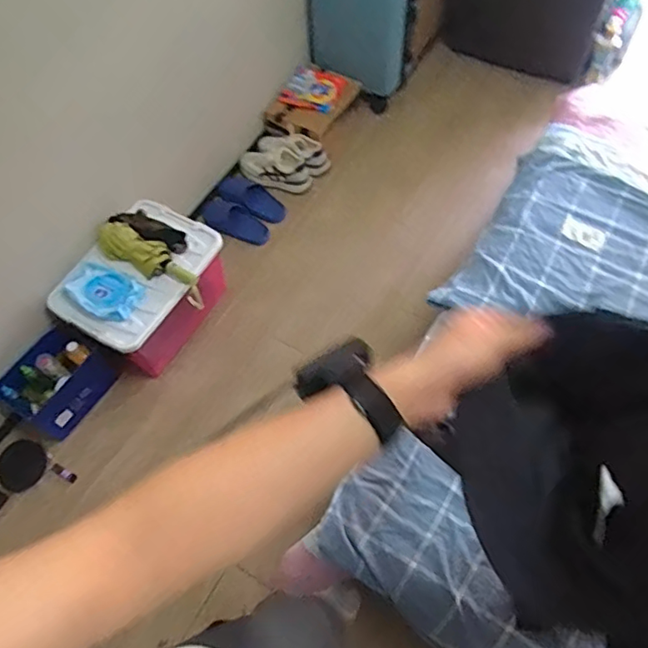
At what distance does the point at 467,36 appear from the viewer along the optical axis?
203.6 centimetres

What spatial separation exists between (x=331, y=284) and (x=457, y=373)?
1340 millimetres

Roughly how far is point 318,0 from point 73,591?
1.97 metres

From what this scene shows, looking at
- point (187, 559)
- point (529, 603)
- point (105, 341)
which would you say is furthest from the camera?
point (105, 341)

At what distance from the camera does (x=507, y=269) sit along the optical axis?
1349 millimetres

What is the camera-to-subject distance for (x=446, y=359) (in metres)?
0.46

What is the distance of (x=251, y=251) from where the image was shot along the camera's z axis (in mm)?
1896

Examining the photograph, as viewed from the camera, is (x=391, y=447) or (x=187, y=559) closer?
(x=187, y=559)

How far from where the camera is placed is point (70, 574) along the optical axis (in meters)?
0.33

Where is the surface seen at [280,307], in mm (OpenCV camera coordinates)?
(-139, -52, 1794)

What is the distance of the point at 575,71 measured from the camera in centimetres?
200.5

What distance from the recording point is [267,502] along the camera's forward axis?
16.30 inches

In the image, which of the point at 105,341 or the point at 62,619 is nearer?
the point at 62,619

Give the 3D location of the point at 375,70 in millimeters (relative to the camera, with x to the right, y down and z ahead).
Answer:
(179, -888, 1972)

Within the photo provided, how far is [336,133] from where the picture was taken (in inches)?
79.46

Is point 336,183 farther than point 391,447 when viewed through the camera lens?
Yes

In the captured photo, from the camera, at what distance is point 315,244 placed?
1.88 metres

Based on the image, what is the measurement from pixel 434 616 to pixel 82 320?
1.08m

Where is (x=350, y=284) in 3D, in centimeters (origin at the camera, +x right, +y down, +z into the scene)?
(8.2, -12.3, 175.7)

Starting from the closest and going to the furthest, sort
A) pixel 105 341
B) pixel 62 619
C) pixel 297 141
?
1. pixel 62 619
2. pixel 105 341
3. pixel 297 141

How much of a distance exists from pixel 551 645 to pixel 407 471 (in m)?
0.38

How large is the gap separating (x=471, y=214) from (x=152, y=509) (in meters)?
1.67

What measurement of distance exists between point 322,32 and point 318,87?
17.5 centimetres
